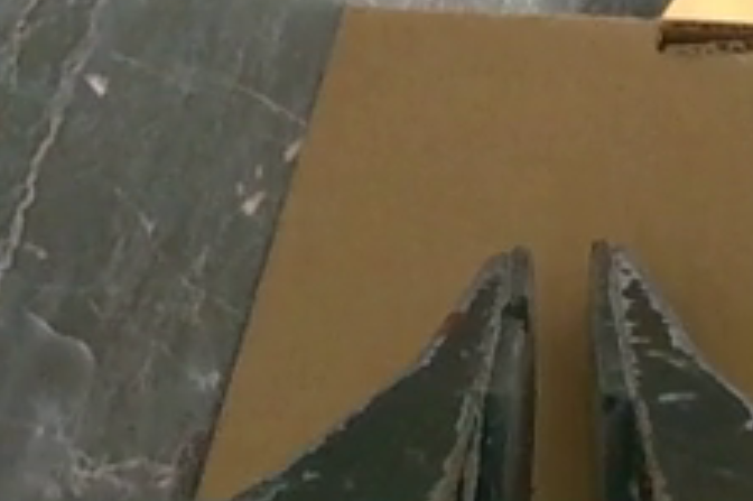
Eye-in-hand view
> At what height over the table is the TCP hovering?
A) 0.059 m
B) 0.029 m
A) 0.059 m
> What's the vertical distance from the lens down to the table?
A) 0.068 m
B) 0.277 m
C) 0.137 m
C) 0.137 m
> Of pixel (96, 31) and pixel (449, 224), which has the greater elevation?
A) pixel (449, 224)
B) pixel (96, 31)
A) pixel (449, 224)
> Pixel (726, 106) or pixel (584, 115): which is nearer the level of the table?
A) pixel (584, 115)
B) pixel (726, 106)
A) pixel (584, 115)
